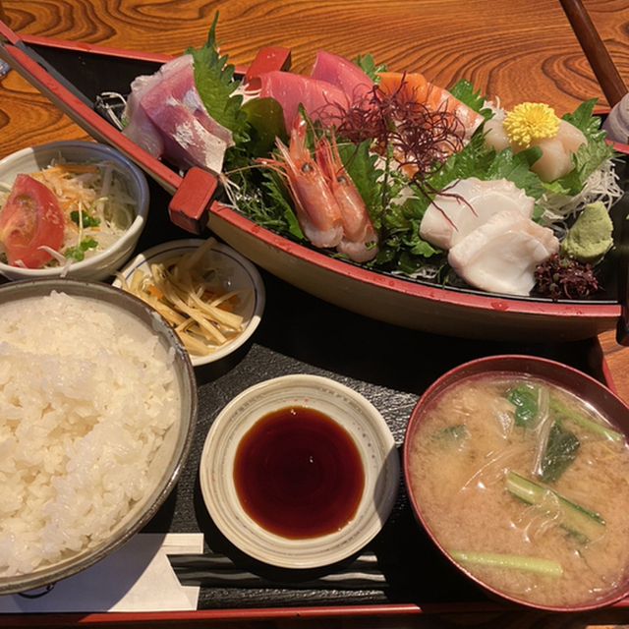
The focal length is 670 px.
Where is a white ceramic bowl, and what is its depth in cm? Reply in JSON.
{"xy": [349, 420], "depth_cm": 34.3}
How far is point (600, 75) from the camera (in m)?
0.476
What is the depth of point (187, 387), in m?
0.305
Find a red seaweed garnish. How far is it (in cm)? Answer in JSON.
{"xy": [402, 132], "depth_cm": 38.4}
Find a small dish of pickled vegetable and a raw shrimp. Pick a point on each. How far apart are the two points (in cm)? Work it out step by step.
Small dish of pickled vegetable: pixel (199, 293), depth ≈ 37.1 cm
Raw shrimp: pixel (309, 189), depth ≈ 35.2 cm
Offset in the image plane ≈ 8.2 cm
Depth offset = 37.1 − 35.2 = 1.9 cm
Distance = √(offset in the image plane² + depth offset²) = √(8.2² + 1.9²) = 8.4 cm
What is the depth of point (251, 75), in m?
0.412
